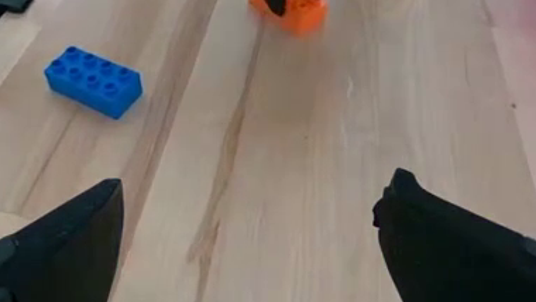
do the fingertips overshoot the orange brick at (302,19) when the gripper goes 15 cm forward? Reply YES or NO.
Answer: NO.
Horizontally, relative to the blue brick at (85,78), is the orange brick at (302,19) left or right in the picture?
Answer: Right.
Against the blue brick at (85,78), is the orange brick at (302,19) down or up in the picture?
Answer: Up.
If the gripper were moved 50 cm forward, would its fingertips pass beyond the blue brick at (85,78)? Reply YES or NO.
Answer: YES.
